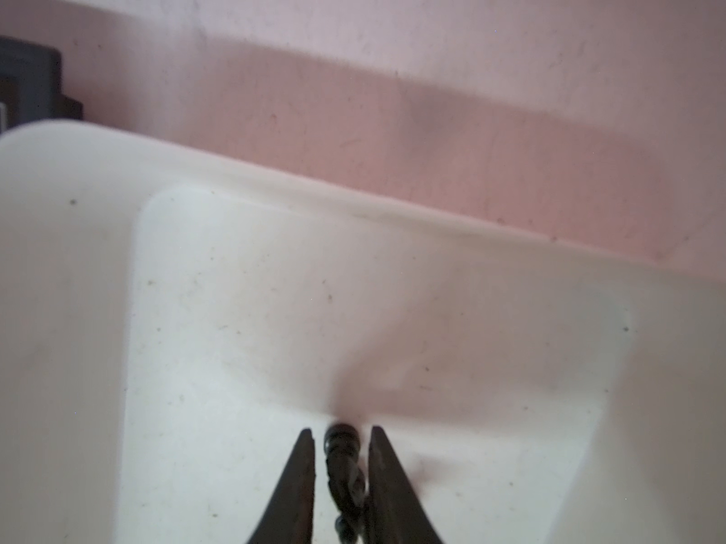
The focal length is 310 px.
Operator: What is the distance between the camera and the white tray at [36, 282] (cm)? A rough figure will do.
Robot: Somewhere near 7 centimeters.
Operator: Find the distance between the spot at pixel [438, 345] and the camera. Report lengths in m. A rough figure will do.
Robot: Roughly 0.11 meters from the viewpoint.
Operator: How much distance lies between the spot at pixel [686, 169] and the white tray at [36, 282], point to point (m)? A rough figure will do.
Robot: My estimate is 0.18 meters.
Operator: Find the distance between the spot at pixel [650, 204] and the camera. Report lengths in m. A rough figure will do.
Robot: It's 0.10 meters away.
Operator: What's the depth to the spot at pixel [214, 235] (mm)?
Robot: 94 millimeters, roughly.
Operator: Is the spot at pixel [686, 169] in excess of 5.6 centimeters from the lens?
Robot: Yes.
